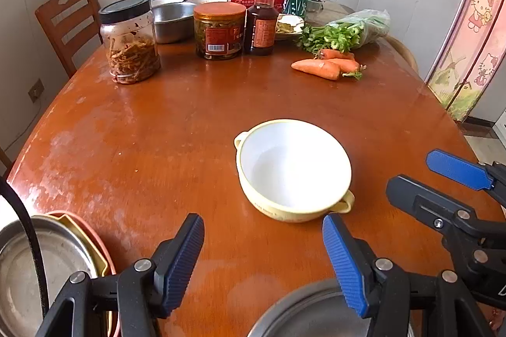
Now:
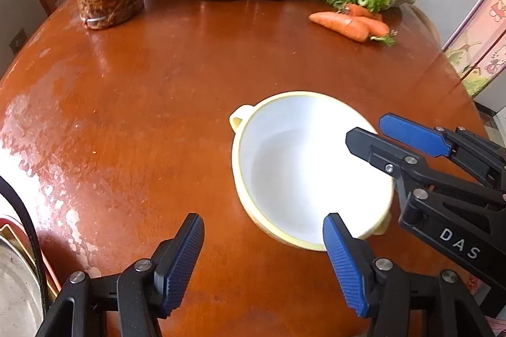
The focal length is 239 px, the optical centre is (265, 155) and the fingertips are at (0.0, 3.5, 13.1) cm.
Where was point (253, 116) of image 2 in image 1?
[248, 137]
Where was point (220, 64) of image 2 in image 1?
[225, 107]
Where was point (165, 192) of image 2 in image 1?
[191, 193]
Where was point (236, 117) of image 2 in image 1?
[237, 139]
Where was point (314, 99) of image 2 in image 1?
[294, 124]
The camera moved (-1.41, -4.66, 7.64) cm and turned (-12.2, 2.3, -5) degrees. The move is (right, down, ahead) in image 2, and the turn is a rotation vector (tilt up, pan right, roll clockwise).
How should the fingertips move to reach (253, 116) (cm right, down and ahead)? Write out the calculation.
In image 1: (248, 137)
Lens distortion: small
With the camera's turn undone = (248, 137) rotated by (12.2, -2.3, 5) degrees = (241, 82)
Shift in y = 82 - 116 = -34 px
Pixels from centre = 82 - 155 = -73 px
Depth = (focal length * move down - pixels from centre * move ahead) / shift = (239 * (-4.66) - (-73) * 7.64) / (-34) = (-1113.74 - (-557.72)) / (-34) = -556.02 / (-34) = 16.4 cm
Right of the camera = (x - centre x) * depth / focal length = (253 - 265) * 16.4 / 239 = -0.8 cm
Down from the camera = (y - centre y) * depth / focal length = (116 - 155) * 16.4 / 239 = -2.7 cm
From the fingertips = (right, down, depth) - fingertips = (-0.8, -2.7, 16.4) - (0.0, 3.5, 13.1) = (-0.8, -6.2, 3.3) cm
Between the fingers? no
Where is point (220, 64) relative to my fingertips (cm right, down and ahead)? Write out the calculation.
In image 1: (225, 107)
Lens distortion: too large to triangulate
Estimated depth ≈ 23.6 cm
Right of the camera ≈ -4.8 cm
Down from the camera ≈ -9.6 cm
From the fingertips = (right, down, depth) - fingertips = (-4.8, -9.6, 23.6) - (0.0, 3.5, 13.1) = (-4.8, -13.1, 10.5) cm
Between the fingers? no
